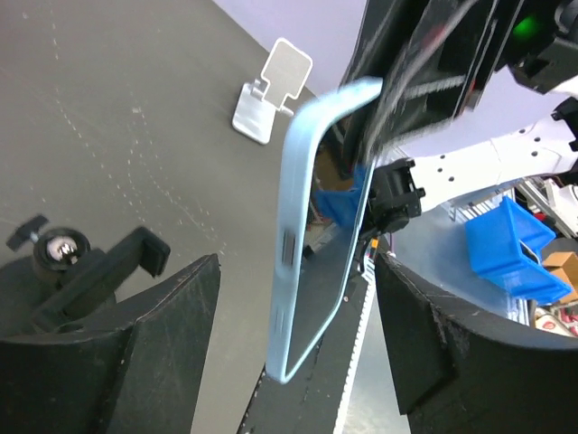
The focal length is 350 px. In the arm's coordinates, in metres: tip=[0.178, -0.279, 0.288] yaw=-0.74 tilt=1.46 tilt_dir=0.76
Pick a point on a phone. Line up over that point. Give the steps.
Phone: at (302, 327)
Where the gripper would land: (144, 362)
Error right in the picture ≈ 0.033 m
Error up in the picture ≈ -0.012 m, after correcting for the viewing angle (in raw pixels, the point is above the landing spot)
Picture right, in the arm's axes = (cos(yaw), sin(yaw)) = (cos(-0.74), sin(-0.74)) = (0.738, -0.674)
Picture up, in the arm's axes = (-sin(yaw), cos(yaw)) = (0.674, 0.738)
Move = error right × picture right + error up × picture up = 0.033 × (0.738, -0.674) + (-0.012) × (0.674, 0.738) = (0.016, -0.031) m
Goal = tip + move = (0.178, -0.279) + (0.016, -0.031) = (0.194, -0.310) m
Length of the move = √(0.016² + (-0.031)²) = 0.035 m
Lined up before moving (within 0.02 m)? 0.035 ≥ 0.02, so no
